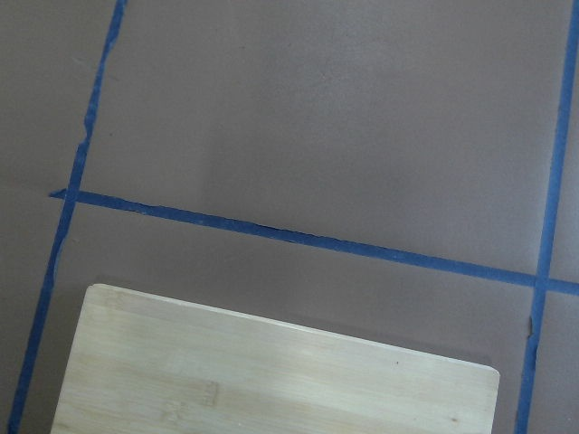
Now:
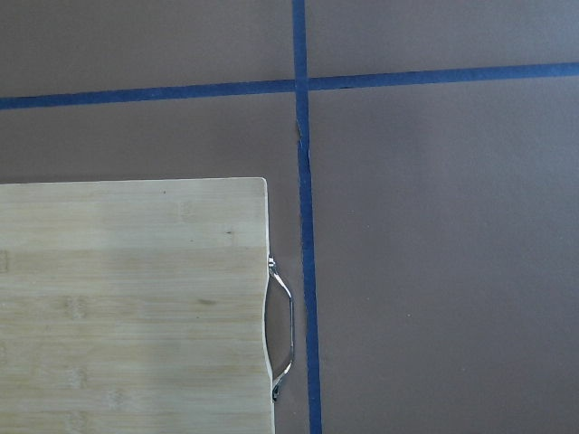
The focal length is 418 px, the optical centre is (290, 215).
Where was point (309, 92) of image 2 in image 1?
[548, 292]
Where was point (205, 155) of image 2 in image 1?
[435, 328]
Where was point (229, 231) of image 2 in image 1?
[454, 419]
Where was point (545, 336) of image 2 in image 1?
out of view
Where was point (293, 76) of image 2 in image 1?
[535, 272]
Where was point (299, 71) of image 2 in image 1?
[542, 269]
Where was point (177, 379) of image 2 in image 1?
out of view
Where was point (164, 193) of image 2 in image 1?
[395, 362]
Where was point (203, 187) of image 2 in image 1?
[435, 365]
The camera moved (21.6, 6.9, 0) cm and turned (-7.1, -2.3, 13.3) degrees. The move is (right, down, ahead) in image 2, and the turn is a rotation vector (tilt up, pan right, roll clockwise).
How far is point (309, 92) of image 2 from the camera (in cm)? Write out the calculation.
In image 1: (548, 292)
Lens distortion: small
Without the rotation = (548, 292) rotated by (7.1, 2.3, -13.3) degrees = (575, 177)
Shift in x = 575 - 309 = 266 px
Pixels from centre = 575 - 290 = 285 px
Depth = (focal length * move right - pixels from centre * move ahead) / shift = (418 * 21.6 - 285 * 0) / 266 = (9028.8 - 0) / 266 = 9028.8 / 266 = 33.9 cm
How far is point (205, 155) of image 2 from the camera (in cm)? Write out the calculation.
In image 1: (435, 328)
Lens distortion: small
Without the rotation = (435, 328) rotated by (7.1, 2.3, -13.3) degrees = (467, 238)
Shift in x = 467 - 205 = 262 px
Pixels from centre = 467 - 290 = 177 px
Depth = (focal length * move right - pixels from centre * move ahead) / shift = (418 * 21.6 - 177 * 0) / 262 = (9028.8 - 0) / 262 = 9028.8 / 262 = 34.5 cm
